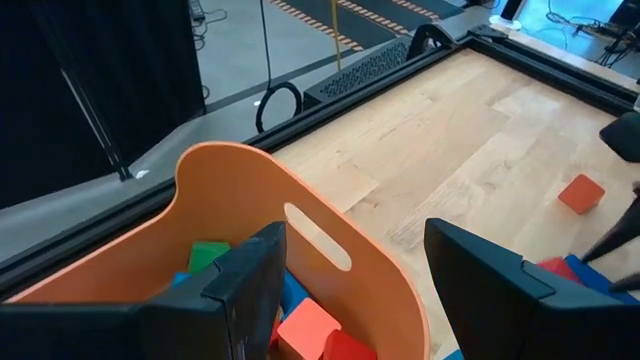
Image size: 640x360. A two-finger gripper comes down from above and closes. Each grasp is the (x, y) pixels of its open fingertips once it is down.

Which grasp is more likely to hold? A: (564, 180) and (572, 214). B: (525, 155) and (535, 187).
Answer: A

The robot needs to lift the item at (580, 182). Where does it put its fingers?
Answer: [[554, 179], [596, 221]]

